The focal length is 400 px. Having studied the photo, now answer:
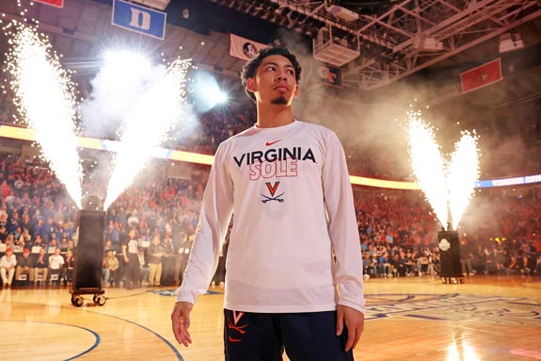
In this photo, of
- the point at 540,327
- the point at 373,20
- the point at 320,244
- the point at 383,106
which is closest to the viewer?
the point at 320,244

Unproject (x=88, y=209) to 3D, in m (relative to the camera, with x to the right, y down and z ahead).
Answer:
(-3.35, 0.54, 7.33)

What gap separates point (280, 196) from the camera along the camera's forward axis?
157cm

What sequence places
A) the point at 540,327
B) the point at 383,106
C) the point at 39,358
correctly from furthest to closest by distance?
1. the point at 383,106
2. the point at 540,327
3. the point at 39,358

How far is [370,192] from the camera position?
23.7 metres

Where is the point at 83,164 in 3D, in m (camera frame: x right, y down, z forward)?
(-7.66, -0.65, 16.27)

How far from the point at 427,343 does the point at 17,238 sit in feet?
35.4

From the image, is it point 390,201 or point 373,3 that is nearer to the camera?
point 373,3

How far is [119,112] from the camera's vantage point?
16.6 m

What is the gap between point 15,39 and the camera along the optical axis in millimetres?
17213

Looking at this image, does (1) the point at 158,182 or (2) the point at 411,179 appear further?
(2) the point at 411,179

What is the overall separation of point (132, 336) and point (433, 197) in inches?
500

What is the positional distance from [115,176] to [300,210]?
42.0ft

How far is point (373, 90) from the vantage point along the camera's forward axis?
19.8 m

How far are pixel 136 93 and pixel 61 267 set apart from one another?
303 inches

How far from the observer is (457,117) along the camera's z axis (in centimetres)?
2251

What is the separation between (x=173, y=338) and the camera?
4590mm

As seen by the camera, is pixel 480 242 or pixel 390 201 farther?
pixel 390 201

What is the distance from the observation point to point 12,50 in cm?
1788

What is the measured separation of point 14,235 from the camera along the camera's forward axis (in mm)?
10906

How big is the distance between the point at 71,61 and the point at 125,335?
16.1m

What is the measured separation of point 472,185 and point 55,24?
70.5 ft

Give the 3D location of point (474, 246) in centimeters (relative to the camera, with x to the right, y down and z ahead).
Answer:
(931, 300, 1825)
